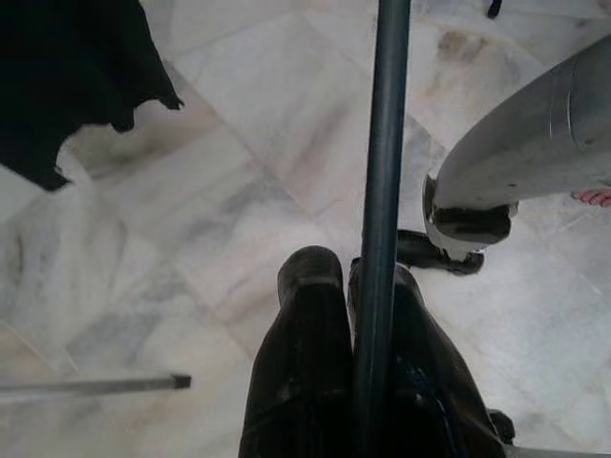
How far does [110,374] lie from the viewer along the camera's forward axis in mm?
771

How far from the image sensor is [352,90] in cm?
85.5

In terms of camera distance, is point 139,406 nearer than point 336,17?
Yes

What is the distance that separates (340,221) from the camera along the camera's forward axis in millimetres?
791

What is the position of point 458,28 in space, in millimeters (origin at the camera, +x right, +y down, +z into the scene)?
(369, -495, 946)

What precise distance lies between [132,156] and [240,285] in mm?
396

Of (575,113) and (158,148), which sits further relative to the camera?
(158,148)

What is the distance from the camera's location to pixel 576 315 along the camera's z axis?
0.716 metres

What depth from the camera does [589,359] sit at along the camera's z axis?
0.699 meters

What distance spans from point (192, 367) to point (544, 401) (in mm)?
654

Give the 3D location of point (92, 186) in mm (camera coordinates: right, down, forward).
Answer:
(-489, -97, 872)

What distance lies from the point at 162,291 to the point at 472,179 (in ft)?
2.143

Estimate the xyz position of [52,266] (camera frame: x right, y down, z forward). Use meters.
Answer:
(-0.555, 0.081, 0.835)

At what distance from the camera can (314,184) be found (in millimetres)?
813

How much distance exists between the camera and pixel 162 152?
2.858 feet

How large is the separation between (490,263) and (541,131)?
1.760 feet

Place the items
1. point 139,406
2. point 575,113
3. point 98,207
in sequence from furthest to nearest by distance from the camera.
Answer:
point 98,207, point 139,406, point 575,113

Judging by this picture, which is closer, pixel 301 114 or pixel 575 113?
pixel 575 113

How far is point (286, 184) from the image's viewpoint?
0.819 meters

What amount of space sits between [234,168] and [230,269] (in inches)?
8.63

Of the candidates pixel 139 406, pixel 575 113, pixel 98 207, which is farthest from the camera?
pixel 98 207

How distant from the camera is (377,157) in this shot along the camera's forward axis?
63mm

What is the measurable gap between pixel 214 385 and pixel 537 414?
59.2 centimetres
